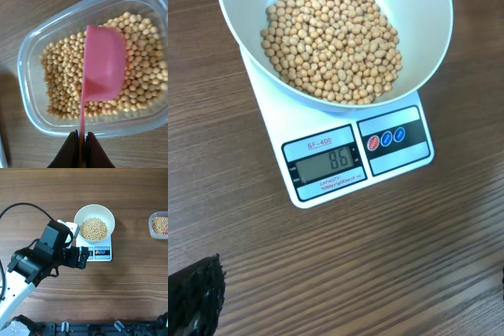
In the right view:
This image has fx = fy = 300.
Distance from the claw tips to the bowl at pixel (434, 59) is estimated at 0.187 metres.
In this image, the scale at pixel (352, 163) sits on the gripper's left.
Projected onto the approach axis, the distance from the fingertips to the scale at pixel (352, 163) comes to 0.191 metres.
